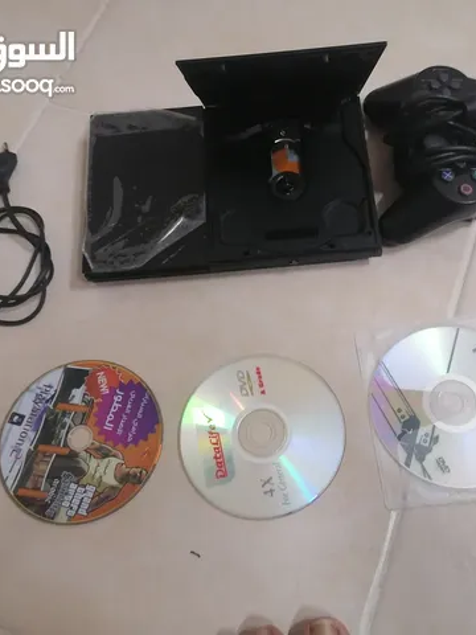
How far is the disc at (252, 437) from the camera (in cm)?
47.2
